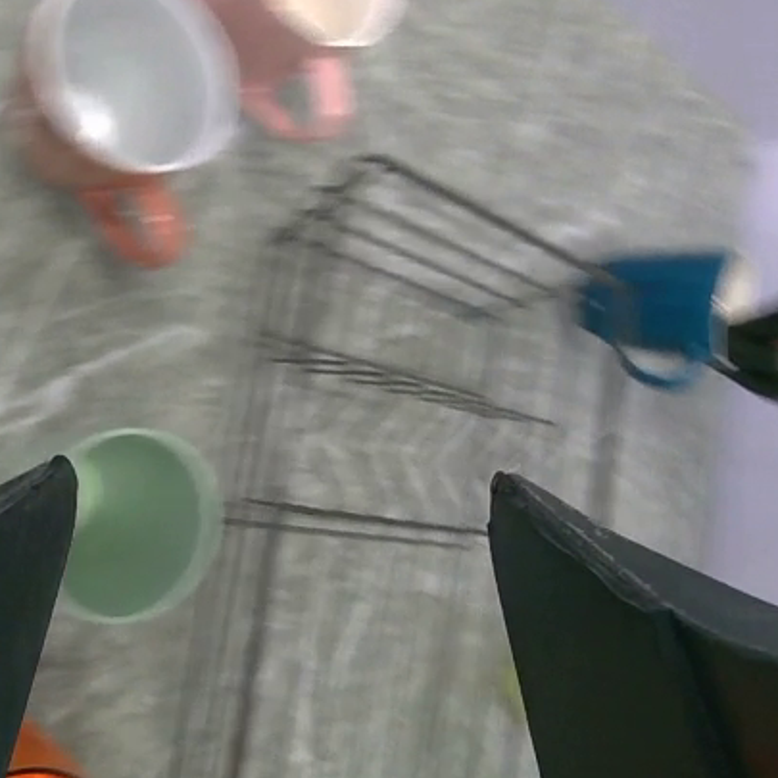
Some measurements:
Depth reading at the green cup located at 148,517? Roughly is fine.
approx. 0.35 m

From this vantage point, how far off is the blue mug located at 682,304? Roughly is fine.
approx. 0.55 m

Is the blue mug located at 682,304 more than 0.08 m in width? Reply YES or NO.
YES

